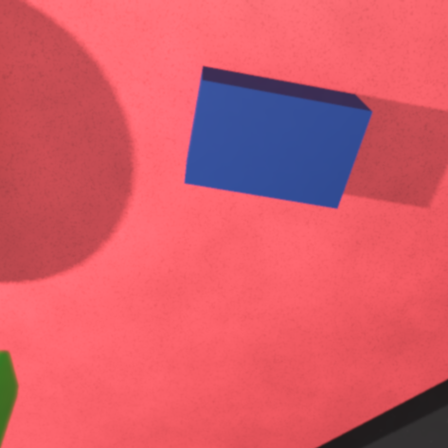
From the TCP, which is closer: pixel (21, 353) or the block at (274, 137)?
The block at (274, 137)
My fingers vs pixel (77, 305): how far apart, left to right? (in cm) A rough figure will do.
Left 9 centimetres
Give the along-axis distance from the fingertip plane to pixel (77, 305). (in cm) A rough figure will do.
About 19 centimetres
